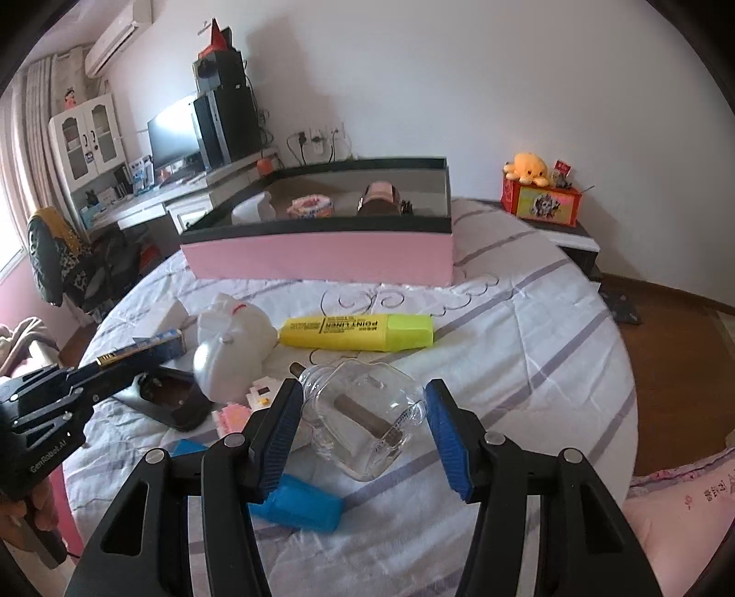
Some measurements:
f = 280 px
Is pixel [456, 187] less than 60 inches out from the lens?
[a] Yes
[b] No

a

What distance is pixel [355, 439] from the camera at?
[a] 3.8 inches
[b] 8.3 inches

a

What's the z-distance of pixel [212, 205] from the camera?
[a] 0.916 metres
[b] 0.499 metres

a

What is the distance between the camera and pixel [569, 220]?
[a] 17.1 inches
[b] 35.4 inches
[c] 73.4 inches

b

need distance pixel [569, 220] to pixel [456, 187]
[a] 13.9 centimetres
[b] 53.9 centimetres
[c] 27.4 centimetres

b

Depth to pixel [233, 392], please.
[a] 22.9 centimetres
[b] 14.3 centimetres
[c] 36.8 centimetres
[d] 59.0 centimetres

b

